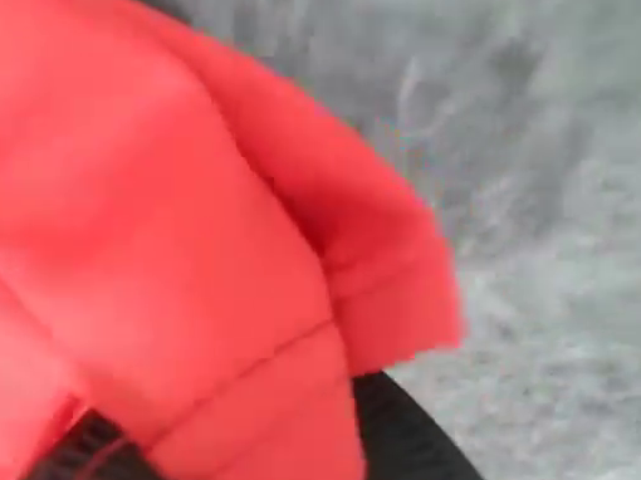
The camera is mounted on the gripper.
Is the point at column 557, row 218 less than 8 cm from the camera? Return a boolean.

false

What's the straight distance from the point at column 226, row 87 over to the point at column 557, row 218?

75 mm

